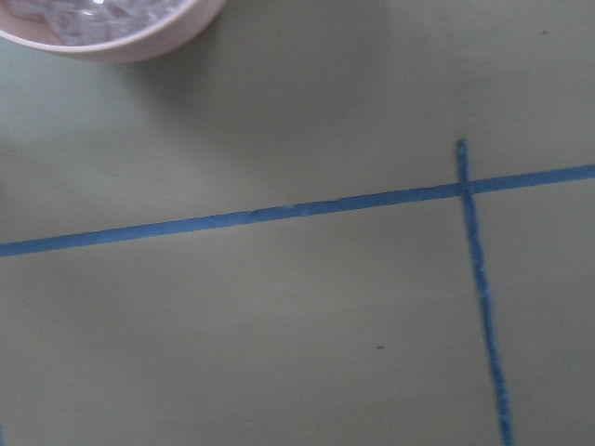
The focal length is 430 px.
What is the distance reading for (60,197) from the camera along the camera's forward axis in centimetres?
33.0

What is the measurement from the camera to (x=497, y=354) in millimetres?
323

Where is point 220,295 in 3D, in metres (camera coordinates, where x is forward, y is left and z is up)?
(0.328, 0.059, -0.053)

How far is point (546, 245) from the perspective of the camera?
1.050 feet

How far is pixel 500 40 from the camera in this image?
316mm

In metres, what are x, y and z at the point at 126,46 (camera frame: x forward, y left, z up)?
(0.238, 0.094, 0.099)

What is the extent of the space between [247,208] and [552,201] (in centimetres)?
22.6

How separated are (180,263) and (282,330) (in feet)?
0.302

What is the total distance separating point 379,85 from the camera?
0.320 meters

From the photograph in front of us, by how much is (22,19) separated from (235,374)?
0.937 ft

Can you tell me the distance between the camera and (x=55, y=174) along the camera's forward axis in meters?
0.329

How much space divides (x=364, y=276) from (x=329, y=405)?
0.334 feet

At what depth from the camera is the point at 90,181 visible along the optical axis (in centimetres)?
32.9

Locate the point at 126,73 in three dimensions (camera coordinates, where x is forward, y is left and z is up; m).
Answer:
(0.325, 0.129, 0.114)

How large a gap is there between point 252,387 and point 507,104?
11.19 inches

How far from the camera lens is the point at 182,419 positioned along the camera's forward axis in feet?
1.089

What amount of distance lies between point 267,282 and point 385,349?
10.2 cm

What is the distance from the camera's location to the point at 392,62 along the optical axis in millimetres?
319
